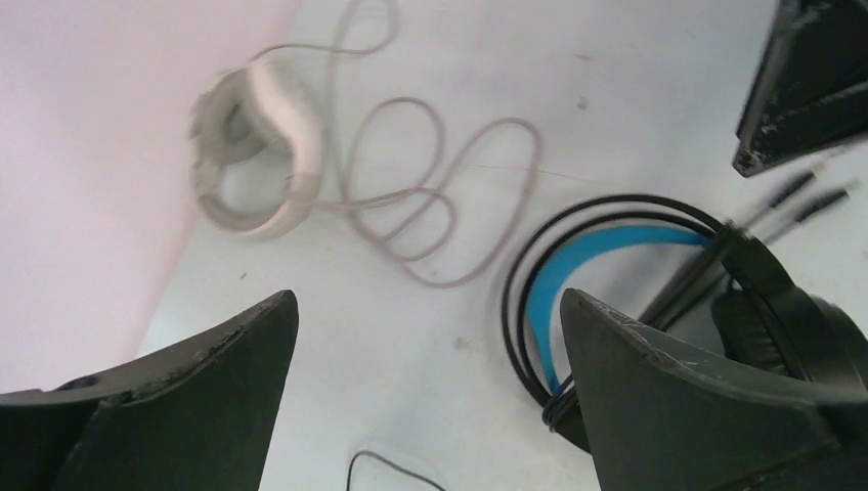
Query: If the hand keeps moving straight where it points, how far until the fingertips are level with the ear cup at (751, 348)?
Result: About 2.4 cm.
Query: Given the gripper's current pointing direction, how far ahead of the fingertips is the white-grey headphones at (254, 113)?
Result: About 32.0 cm.
Query: Check whether the ear cup at (751, 348) lies right of the TCP.
Result: Yep.
Query: I'm aiming for the white-grey headphones at (254, 113): left or right from here?
Result: Left.
